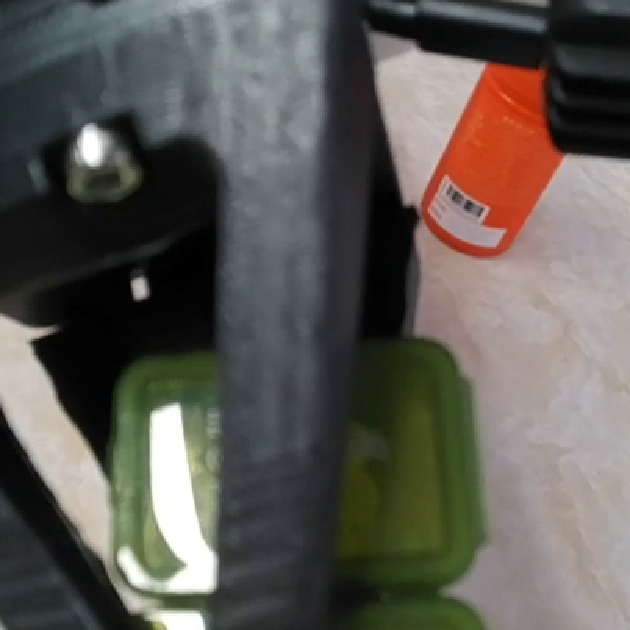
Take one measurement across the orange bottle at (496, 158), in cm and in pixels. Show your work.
Real span ~ 5.1 cm
Edges: (451, 136), (548, 185)
Apparent span = sqrt((548 - 451)**2 + (185 - 136)**2) = 109 px
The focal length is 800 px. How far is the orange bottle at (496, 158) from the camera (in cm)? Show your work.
Depth = focal length * real span / apparent span = 800 * 5.1 / 109 = 37.4 cm
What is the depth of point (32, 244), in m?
0.07
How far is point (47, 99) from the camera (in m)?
0.06
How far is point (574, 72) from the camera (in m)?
0.09
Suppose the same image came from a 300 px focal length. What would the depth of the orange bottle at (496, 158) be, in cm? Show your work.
Depth = focal length * real span / apparent span = 300 * 5.1 / 109 = 14.0 cm
